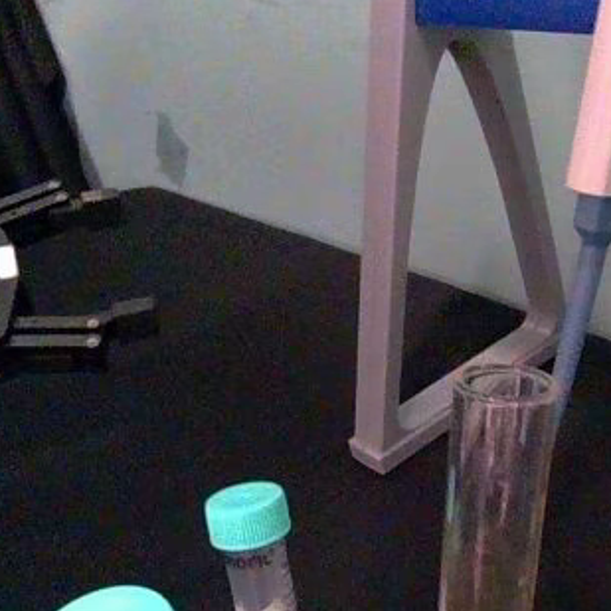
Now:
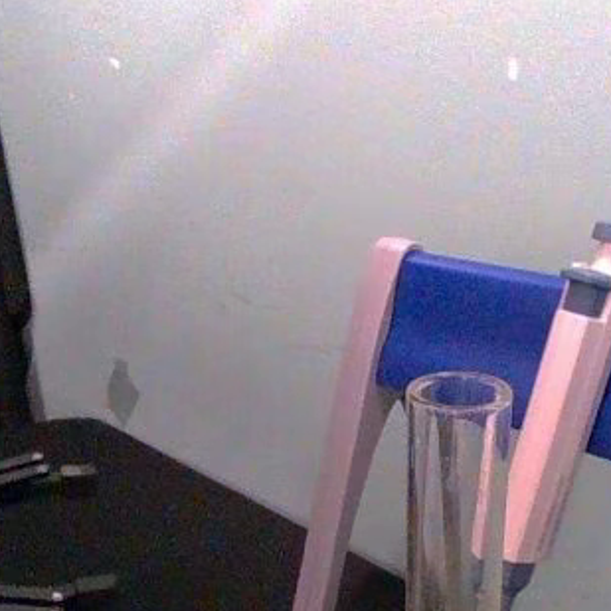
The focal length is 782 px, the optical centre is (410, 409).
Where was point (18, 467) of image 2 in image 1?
[35, 198]
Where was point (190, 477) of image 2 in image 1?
[253, 228]
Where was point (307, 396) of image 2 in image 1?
[357, 107]
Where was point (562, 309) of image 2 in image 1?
out of view
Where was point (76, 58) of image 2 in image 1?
out of view
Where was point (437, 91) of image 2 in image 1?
out of view
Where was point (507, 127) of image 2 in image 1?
out of view
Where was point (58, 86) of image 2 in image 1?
out of view
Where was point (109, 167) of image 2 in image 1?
out of view
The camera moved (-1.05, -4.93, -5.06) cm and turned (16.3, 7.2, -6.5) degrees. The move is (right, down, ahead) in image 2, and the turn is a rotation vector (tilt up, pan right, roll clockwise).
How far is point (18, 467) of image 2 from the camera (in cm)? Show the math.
Match in image 1: (35, 198)
Lens distortion: small
With the camera's turn undone = (35, 198) rotated by (-16.3, -7.2, 6.5) degrees = (-59, 371)
Parallax in y = 371 - 467 = -96 px
Pixels from centre = 371 - 409 = -38 px
Depth = (focal length * move down - pixels from centre * move ahead) / parallax = (782 * (-4.93) - (-38) * (-5.06)) / (-96) = (-3855.26 - 192.28) / (-96) = -4047.54 / (-96) = 42.2 cm
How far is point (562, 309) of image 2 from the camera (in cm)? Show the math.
Match in image 1: out of view, so can't triangulate
Depth ~ 29.2 cm
